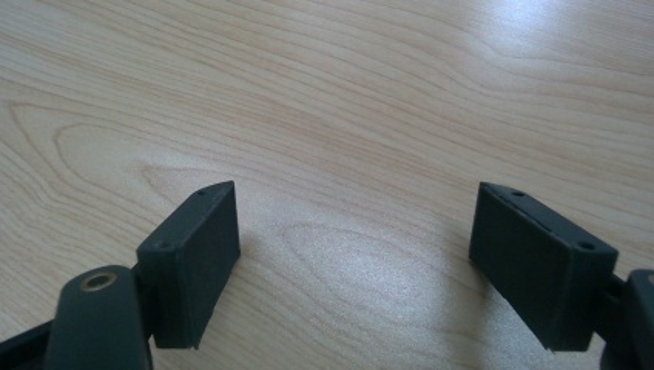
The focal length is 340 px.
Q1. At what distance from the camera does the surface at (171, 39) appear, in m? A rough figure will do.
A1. 0.16 metres

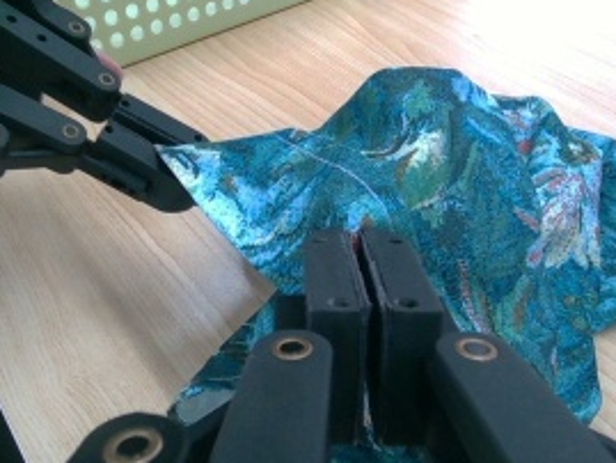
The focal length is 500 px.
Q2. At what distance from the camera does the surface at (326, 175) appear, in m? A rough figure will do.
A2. 0.16 metres

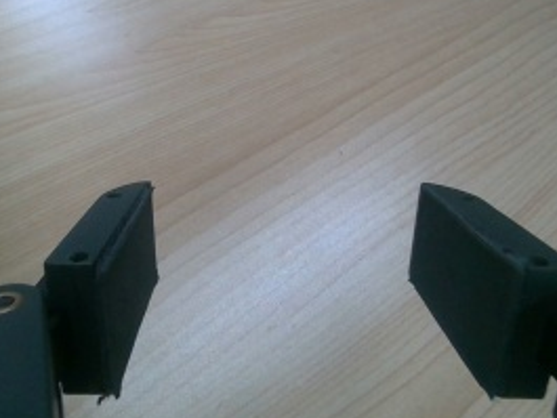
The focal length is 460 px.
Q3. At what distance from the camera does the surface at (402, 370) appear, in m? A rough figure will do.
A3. 0.18 metres

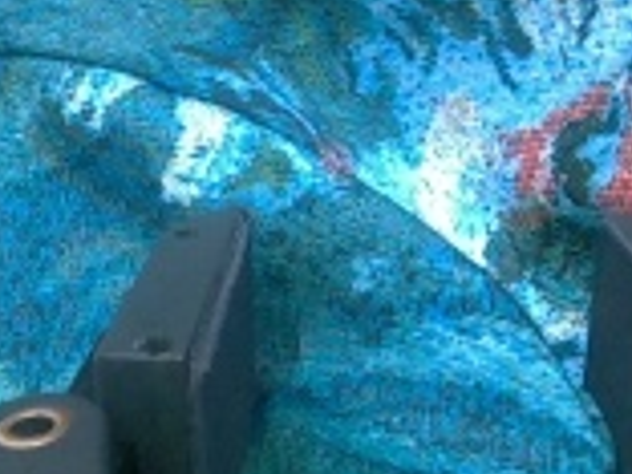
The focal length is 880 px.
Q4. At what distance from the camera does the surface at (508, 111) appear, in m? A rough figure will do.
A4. 0.11 metres

